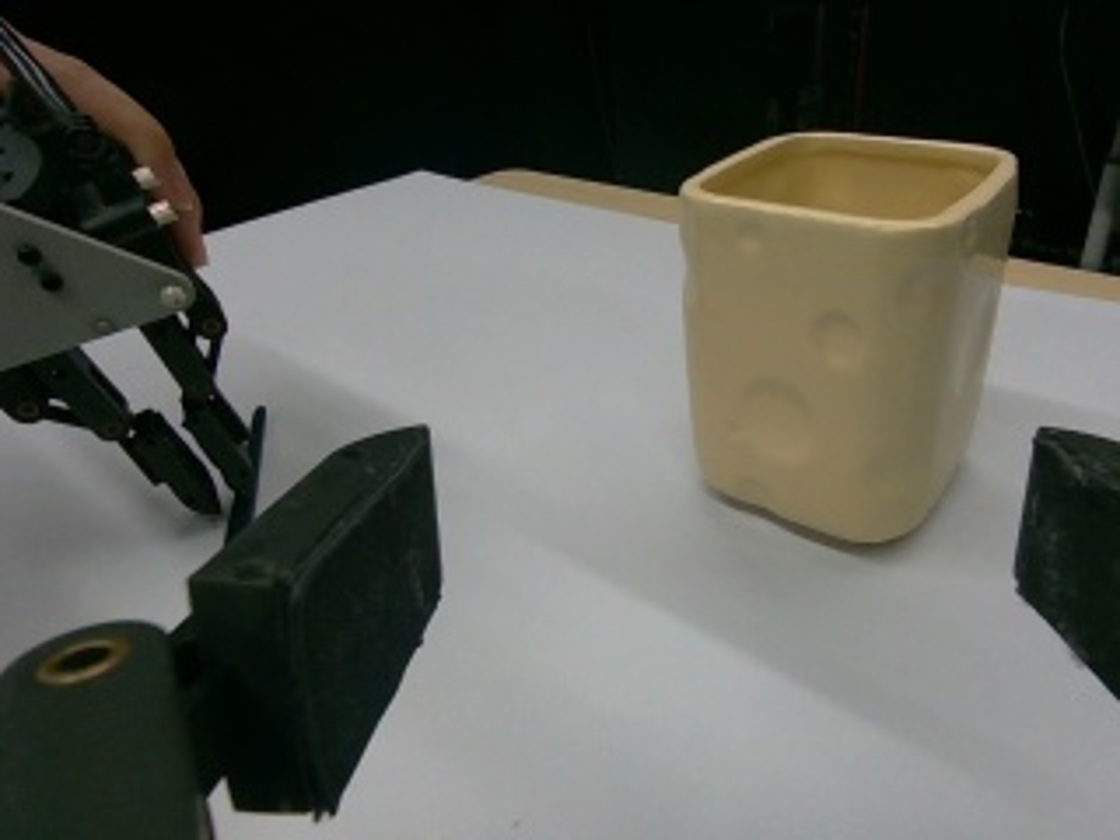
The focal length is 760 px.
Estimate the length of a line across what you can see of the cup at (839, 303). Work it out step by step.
Physical size: about 13.2 cm
Edges: (821, 530), (853, 136)
Size in pixels = sqrt((853 - 821)^2 + (530 - 136)^2) = 395 px
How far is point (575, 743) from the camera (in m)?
0.197
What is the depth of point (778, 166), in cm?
26.0
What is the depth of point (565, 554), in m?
0.256
